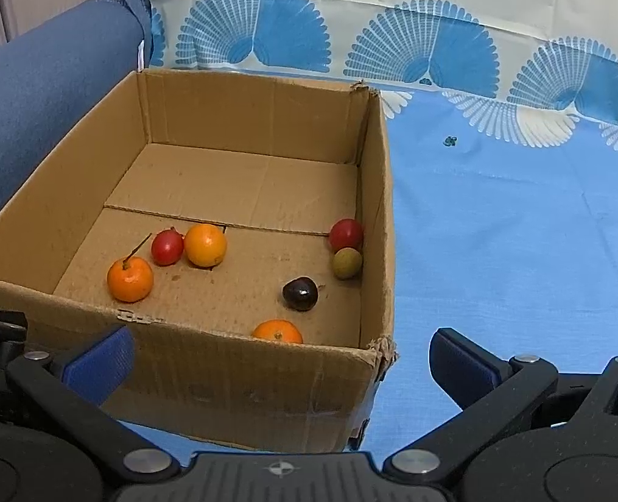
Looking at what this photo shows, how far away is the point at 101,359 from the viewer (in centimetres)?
10.9

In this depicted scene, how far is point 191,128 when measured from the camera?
53.2cm

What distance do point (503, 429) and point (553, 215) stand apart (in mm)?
545

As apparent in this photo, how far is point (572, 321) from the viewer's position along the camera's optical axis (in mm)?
407

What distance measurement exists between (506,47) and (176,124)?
578 mm

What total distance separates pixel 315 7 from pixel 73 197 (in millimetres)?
516

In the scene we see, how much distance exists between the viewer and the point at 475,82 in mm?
735

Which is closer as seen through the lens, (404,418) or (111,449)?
(111,449)

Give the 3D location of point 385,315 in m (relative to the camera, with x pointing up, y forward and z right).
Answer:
(-0.035, 0.247, 0.042)

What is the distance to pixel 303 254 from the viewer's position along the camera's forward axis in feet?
1.408

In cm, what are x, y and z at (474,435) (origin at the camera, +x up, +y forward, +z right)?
(-3.0, 6.6, 2.7)

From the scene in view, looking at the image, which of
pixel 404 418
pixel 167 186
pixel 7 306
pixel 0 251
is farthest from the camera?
pixel 167 186

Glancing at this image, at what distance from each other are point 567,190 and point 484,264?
9.03 inches

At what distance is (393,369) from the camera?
373 mm

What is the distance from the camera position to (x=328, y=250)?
0.435 m

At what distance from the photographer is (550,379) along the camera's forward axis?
8.2 cm

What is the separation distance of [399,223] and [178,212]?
0.798 feet

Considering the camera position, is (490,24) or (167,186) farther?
(490,24)

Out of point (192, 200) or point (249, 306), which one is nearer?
point (249, 306)

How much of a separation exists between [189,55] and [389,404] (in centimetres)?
65.4

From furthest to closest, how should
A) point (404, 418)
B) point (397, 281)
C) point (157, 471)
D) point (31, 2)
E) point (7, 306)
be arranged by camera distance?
point (31, 2)
point (397, 281)
point (404, 418)
point (7, 306)
point (157, 471)

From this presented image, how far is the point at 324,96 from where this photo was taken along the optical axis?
486mm

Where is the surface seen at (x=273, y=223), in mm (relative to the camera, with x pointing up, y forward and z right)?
(27, 457, -36)
